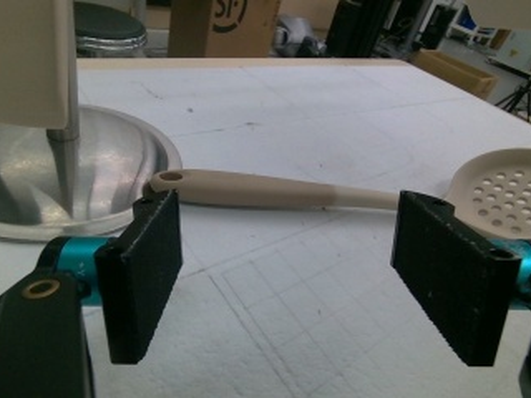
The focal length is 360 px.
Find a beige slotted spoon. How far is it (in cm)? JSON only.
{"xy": [526, 194], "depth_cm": 28.8}
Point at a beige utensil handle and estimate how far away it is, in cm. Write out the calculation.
Pixel: (206, 186)
Edge pixels: (272, 206), (275, 178)
Size in pixels = √((275 - 272)² + (206 - 178)²) = 28 px
Physical size ≈ 1.9 cm
Depth = focal length · physical size / size in pixels = 360 · 1.9 / 28 = 24.4 cm
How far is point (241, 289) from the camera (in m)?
0.189
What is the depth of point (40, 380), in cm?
4.5
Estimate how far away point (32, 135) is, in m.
0.234
